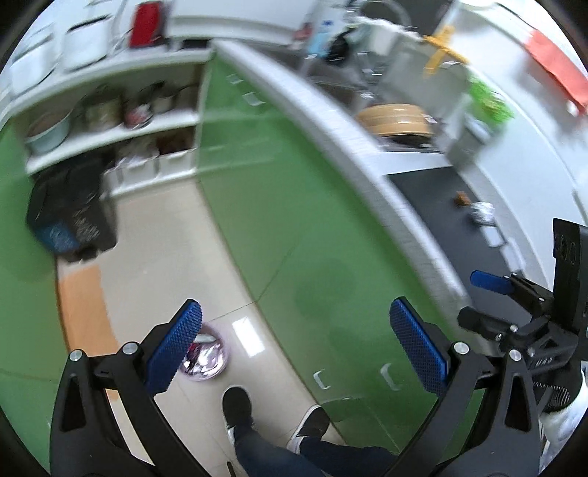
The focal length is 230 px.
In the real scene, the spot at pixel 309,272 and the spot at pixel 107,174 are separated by 1057 mm, point to point.
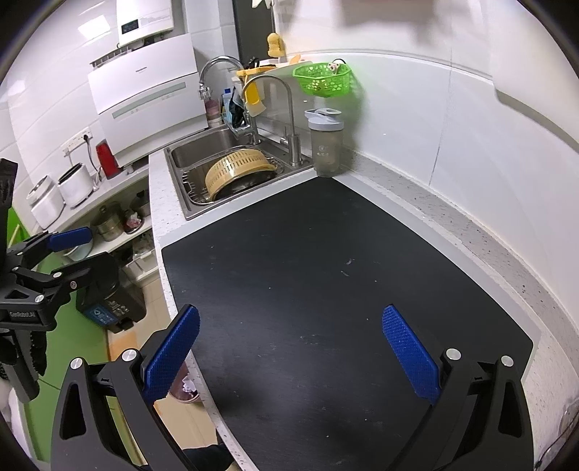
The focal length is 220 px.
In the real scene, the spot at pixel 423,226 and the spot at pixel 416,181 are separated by 103 mm, point to point.
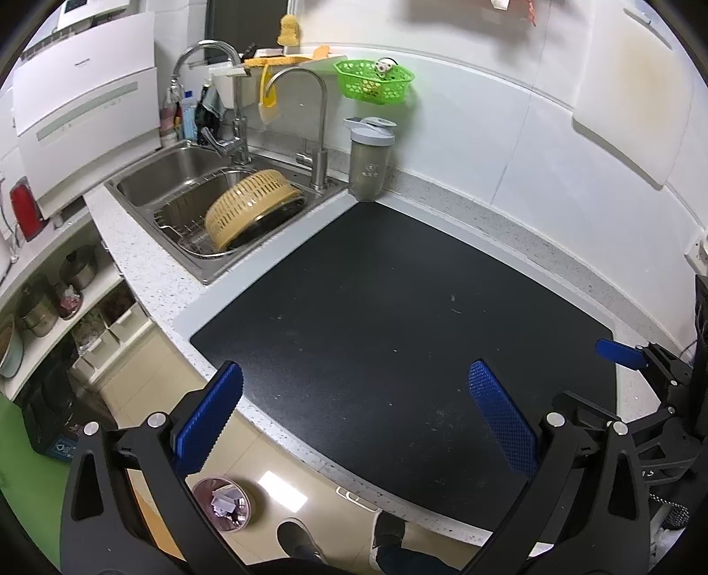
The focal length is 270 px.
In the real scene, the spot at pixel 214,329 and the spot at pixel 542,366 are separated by 473 mm, point to point.
